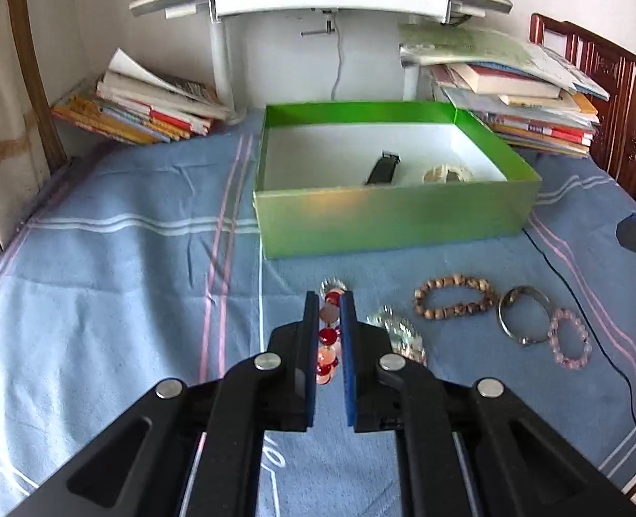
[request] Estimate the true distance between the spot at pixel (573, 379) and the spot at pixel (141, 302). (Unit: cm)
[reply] 37cm
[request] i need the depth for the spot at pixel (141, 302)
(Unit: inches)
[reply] 10in
